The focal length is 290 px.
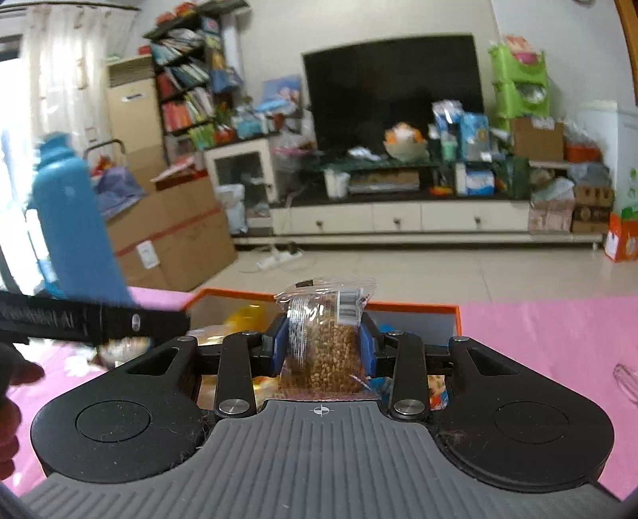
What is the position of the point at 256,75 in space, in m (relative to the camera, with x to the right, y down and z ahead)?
(-0.542, -1.358, 1.992)

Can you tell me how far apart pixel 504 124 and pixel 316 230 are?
1293 mm

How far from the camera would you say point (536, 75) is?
1183 millimetres

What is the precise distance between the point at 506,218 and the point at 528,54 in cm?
102.1

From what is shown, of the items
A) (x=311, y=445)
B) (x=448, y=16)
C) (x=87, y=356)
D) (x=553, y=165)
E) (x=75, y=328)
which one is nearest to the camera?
(x=311, y=445)

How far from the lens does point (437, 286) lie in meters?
1.20

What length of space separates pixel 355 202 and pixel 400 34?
1.27m

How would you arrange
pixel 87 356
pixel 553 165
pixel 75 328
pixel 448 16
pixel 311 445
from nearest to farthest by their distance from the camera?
1. pixel 311 445
2. pixel 75 328
3. pixel 87 356
4. pixel 553 165
5. pixel 448 16

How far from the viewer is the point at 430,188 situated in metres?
1.46

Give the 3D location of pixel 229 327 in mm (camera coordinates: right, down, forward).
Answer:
(-94, 76, 276)

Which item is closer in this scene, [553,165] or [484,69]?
[553,165]

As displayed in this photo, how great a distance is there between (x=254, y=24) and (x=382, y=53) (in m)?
1.18

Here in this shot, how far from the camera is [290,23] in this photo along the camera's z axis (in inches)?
68.63

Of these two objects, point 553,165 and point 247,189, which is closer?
point 553,165

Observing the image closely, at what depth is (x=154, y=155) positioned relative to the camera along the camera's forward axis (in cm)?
208.1

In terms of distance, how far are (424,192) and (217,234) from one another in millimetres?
1149

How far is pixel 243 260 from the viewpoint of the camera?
5.613 feet

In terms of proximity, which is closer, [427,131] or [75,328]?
[75,328]

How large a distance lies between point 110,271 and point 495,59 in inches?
79.81

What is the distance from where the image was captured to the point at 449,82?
4.427 ft

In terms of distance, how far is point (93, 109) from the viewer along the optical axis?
65.23 inches

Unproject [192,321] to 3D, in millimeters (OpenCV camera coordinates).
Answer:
(-156, 83, 317)

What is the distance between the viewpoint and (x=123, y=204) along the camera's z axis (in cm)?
119.9
